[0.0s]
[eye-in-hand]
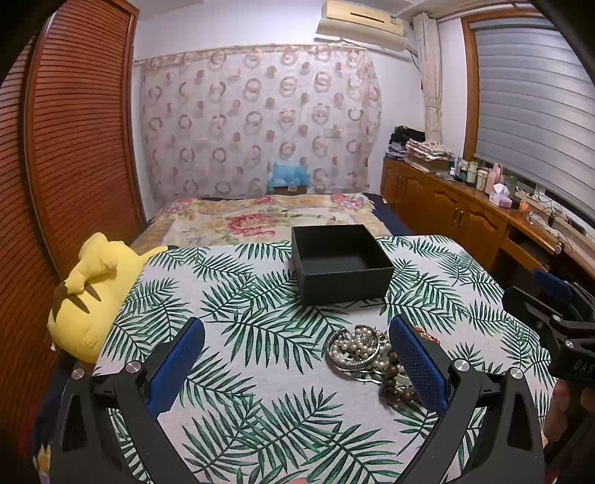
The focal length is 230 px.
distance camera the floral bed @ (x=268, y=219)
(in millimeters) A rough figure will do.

about 1231 millimeters

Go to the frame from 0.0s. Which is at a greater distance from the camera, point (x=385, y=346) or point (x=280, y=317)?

point (x=280, y=317)

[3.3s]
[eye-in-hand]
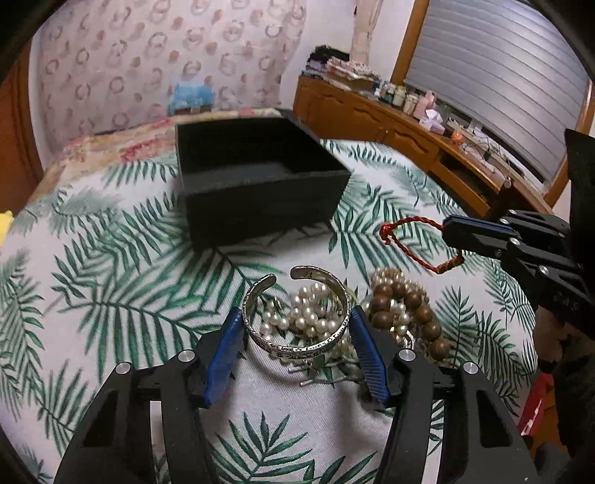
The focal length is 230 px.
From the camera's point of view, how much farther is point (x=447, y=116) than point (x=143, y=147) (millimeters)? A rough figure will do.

about 319 millimeters

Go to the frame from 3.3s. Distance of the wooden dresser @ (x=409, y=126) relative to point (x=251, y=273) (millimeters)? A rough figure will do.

about 1362 millimeters

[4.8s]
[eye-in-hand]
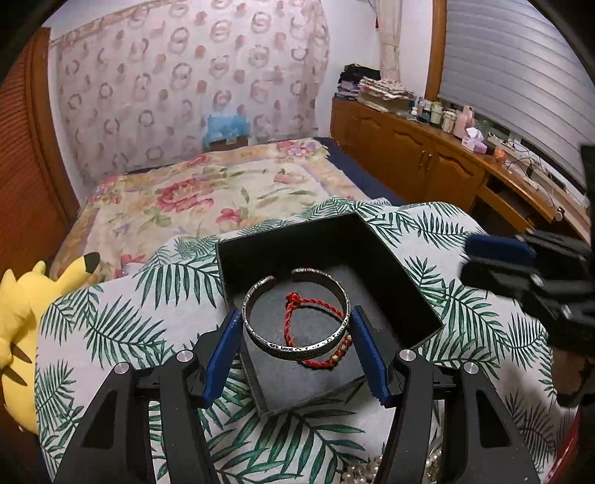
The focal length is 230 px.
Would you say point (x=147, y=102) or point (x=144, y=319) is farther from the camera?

point (x=147, y=102)

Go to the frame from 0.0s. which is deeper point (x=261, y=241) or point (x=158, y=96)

point (x=158, y=96)

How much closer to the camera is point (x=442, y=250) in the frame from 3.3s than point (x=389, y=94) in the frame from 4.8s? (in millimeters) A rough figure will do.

962 millimeters

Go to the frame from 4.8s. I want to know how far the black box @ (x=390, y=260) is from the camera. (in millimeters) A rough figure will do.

about 172 millimeters

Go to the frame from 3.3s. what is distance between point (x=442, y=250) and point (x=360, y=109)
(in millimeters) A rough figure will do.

about 1501 millimeters

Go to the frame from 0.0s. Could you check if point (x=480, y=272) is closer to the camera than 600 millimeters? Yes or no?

yes

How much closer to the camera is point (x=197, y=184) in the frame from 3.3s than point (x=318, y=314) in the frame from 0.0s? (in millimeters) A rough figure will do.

87 millimeters

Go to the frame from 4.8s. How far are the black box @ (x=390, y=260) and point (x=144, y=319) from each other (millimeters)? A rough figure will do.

about 228 millimeters

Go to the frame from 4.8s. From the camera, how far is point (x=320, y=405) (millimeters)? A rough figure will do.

about 141 millimeters

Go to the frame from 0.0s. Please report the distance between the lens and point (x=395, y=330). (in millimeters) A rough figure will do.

about 103 millimeters

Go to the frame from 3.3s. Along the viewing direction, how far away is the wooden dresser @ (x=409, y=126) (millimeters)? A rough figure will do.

about 1070 millimeters

